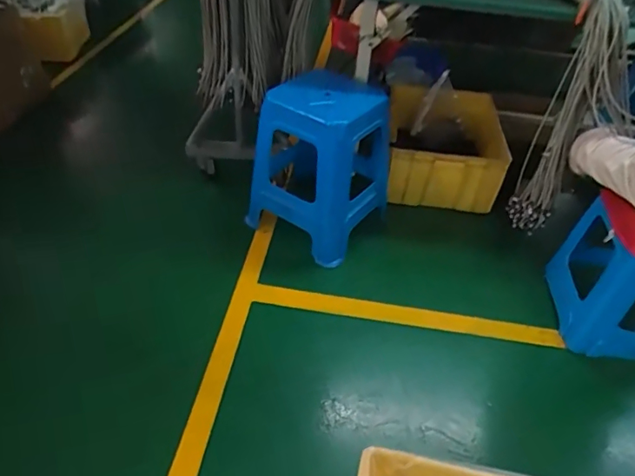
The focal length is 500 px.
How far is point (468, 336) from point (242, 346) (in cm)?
64.2

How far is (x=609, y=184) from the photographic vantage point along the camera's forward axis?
1262mm

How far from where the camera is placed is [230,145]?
6.048 ft

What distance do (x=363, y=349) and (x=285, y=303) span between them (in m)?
0.278

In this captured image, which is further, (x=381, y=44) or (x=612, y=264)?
(x=381, y=44)

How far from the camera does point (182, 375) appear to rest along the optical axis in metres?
1.844

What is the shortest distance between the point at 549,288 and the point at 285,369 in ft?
2.862

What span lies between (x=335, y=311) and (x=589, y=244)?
76.1 centimetres

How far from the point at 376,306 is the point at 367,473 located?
67.4 cm

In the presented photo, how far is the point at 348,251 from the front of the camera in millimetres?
1605

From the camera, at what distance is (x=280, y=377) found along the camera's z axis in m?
1.305

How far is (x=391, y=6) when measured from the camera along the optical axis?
1506 millimetres

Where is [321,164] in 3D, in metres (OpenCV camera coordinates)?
(0.013, -0.214, 1.465)

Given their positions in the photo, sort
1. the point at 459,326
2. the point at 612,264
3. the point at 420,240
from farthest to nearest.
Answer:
the point at 420,240 > the point at 459,326 > the point at 612,264

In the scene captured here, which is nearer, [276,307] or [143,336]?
[276,307]

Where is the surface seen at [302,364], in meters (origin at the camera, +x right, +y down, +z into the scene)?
(-0.039, 0.335, 1.333)

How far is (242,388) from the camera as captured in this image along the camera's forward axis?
1306 millimetres

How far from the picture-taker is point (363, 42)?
59.79 inches

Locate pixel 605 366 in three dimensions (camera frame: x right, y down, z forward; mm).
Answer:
(792, 353, 1385)

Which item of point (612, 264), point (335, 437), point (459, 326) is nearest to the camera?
point (335, 437)

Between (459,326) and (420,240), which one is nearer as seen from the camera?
(459,326)

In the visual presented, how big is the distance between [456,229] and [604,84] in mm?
621

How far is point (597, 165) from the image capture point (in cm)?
135.6
